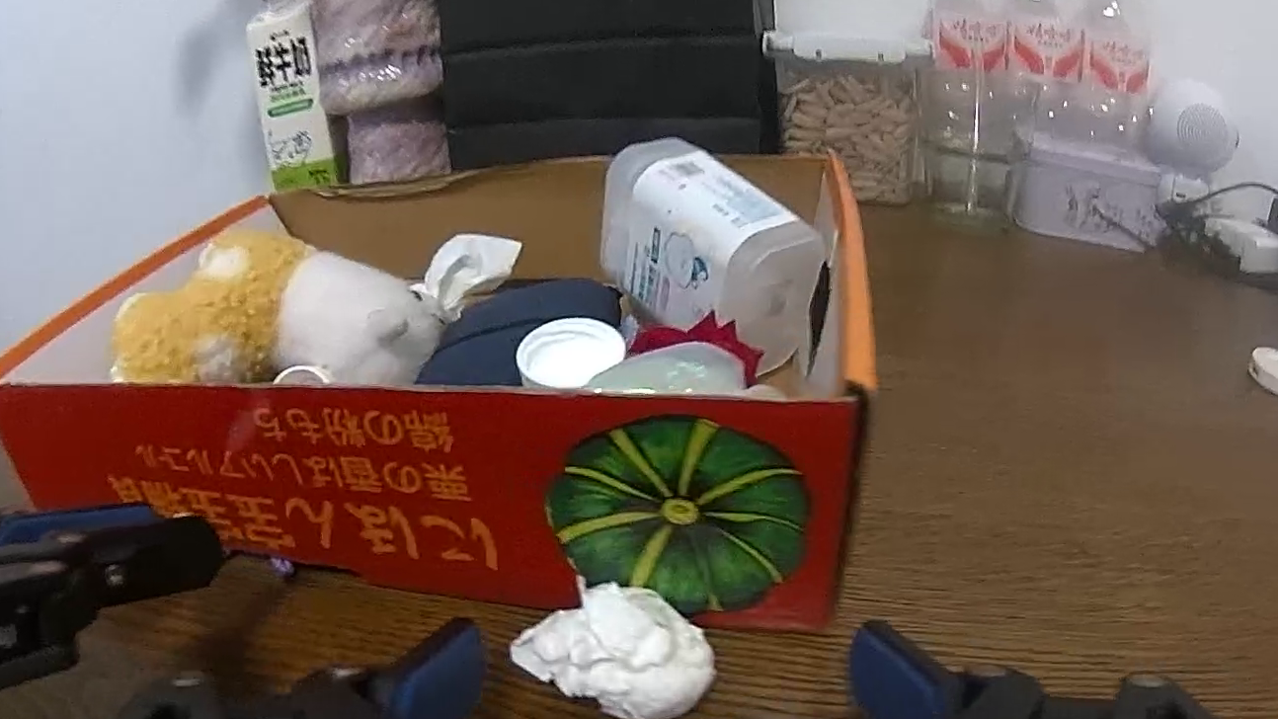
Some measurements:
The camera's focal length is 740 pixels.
gripper aperture needed for the crumpled white paper wad? (in mm)
39 mm
Depth to the crumpled white paper wad, please. (in mm)
159 mm
Say the depth of the brown wood-grain table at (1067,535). (in mm)
206 mm
Estimate the true distance between the crumpled white paper wad at (617,664) and the brown wood-grain table. (in mm)
146 mm
